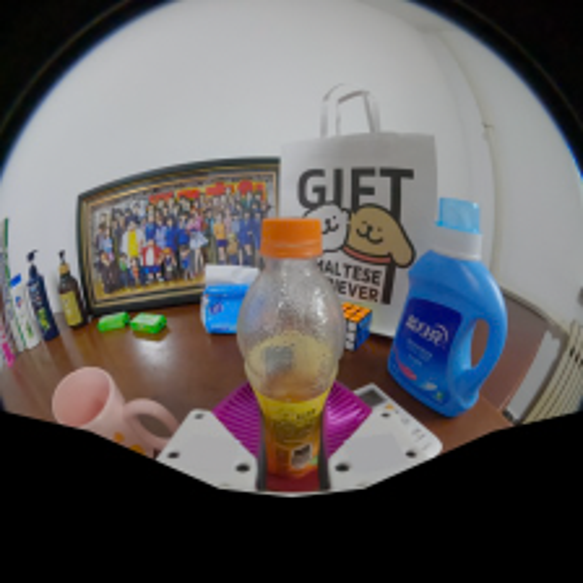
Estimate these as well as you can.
the tabletop seen at x=157, y=365 camera distance (meters): 0.31
closer: point x=331, y=269 or point x=433, y=363: point x=433, y=363
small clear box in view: no
the white gift bag depth estimate (meters): 0.34
the blue detergent jug depth estimate (meters): 0.19
